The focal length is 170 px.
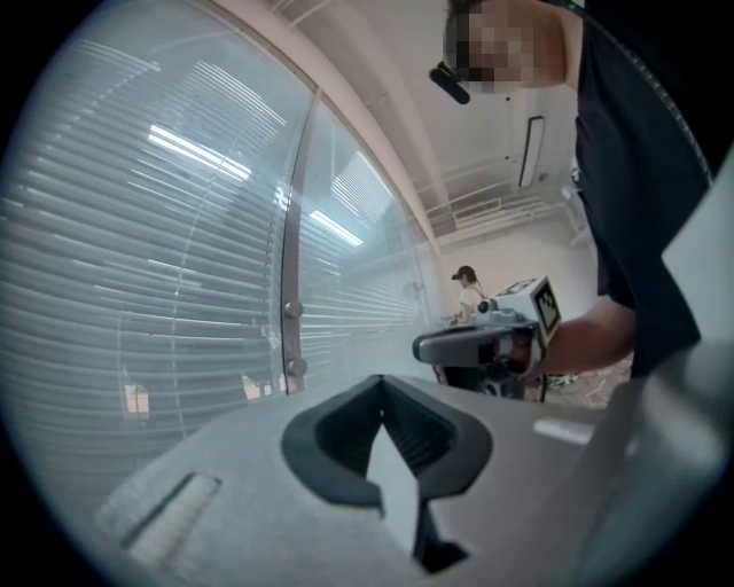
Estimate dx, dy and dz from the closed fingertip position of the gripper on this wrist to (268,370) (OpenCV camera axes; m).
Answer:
(-0.171, 0.076, 0.132)

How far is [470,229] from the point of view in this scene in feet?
10.31

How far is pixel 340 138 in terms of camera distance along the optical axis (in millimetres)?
706

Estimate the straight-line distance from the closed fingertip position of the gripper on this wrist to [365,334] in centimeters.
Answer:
41.1

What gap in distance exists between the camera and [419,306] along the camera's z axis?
3.671ft

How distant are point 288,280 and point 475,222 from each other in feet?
12.74

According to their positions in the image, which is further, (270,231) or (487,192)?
(487,192)

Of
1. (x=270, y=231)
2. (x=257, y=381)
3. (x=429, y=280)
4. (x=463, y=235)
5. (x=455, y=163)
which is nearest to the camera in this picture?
(x=257, y=381)

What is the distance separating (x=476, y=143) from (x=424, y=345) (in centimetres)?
348.2

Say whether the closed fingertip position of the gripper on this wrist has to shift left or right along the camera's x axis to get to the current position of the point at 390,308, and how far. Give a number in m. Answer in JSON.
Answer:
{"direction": "right", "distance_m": 0.079}

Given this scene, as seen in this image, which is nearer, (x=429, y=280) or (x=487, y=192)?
(x=429, y=280)

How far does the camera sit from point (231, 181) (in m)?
0.24

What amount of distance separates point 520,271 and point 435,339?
4.00 meters

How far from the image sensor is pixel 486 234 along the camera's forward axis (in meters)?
3.27

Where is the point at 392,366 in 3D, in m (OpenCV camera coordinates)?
(0.089, 0.292, 0.631)

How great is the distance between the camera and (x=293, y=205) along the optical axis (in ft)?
1.18

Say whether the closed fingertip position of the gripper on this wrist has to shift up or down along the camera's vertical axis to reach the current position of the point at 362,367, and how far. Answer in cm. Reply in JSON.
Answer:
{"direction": "down", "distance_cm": 16.6}

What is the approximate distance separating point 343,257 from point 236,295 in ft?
1.06

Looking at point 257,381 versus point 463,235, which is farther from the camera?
point 463,235

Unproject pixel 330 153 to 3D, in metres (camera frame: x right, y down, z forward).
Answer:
(-0.159, -0.566, 0.591)

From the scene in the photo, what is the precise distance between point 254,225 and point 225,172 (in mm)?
122

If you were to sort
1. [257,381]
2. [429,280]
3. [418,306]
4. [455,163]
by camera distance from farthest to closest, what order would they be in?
[455,163] > [429,280] > [418,306] > [257,381]

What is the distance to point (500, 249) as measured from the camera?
3081mm

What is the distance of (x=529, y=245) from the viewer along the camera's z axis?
276.7cm

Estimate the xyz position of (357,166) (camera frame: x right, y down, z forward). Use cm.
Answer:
(-6.6, -65.9, 80.2)

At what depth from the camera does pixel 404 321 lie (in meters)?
0.83

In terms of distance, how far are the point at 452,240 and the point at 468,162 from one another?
1.56 m
